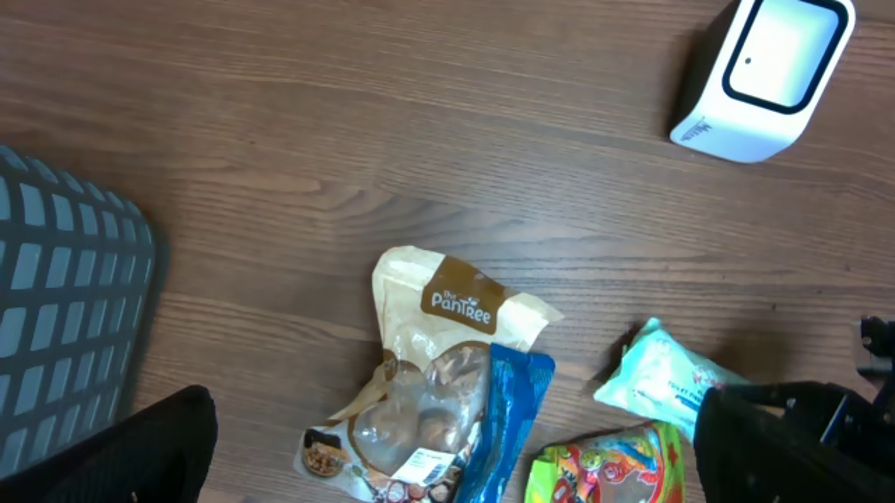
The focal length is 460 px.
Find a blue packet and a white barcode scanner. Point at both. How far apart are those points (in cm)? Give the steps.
Blue packet: pixel (504, 421), depth ≈ 36.5 cm
White barcode scanner: pixel (762, 73), depth ≈ 35.7 cm
Offset across the image ≈ 34.6 cm
Depth offset = 36.5 - 35.7 = 0.8 cm
Total distance = sqrt(offset across the image^2 + depth offset^2) = sqrt(34.6^2 + 0.8^2) = 34.6 cm
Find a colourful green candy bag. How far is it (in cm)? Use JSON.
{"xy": [609, 468], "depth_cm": 36.2}
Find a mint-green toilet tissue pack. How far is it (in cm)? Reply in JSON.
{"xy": [671, 380], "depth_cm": 37.7}
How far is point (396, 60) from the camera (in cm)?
42.4
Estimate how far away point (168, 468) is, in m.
0.08
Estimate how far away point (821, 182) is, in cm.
42.5
